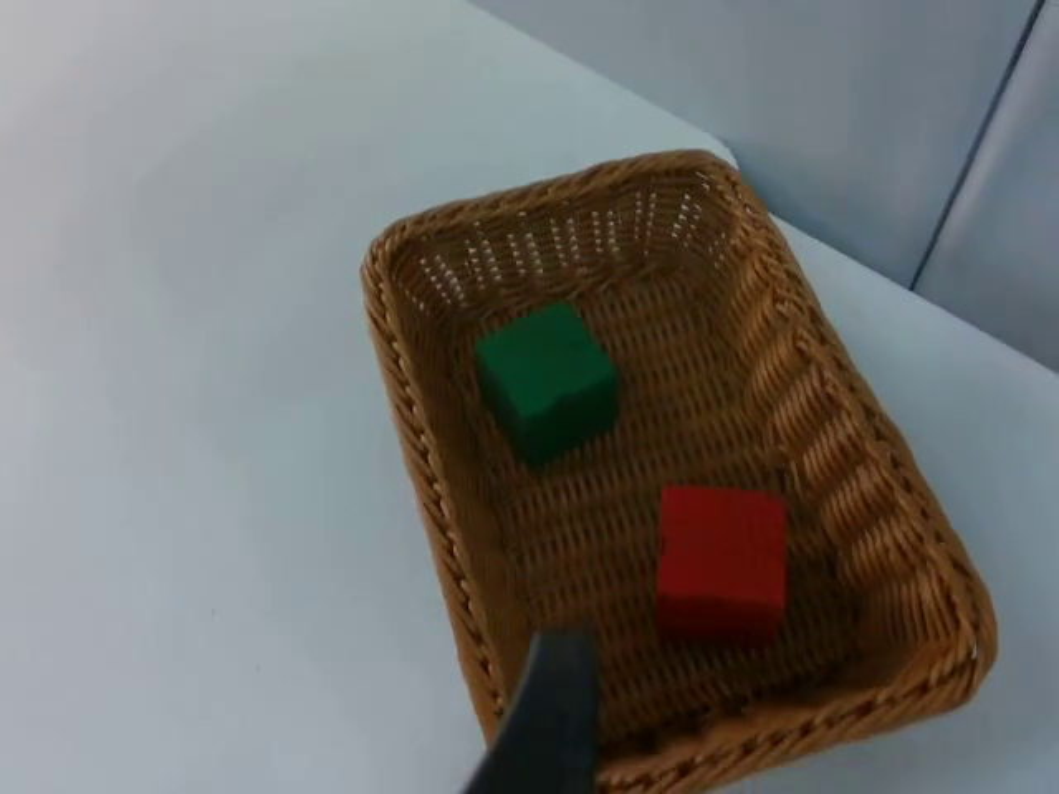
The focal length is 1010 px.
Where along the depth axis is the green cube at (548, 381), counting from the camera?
44.3 centimeters

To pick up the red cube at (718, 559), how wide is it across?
4.9 centimeters

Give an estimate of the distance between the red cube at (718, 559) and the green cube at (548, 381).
10.8 centimeters

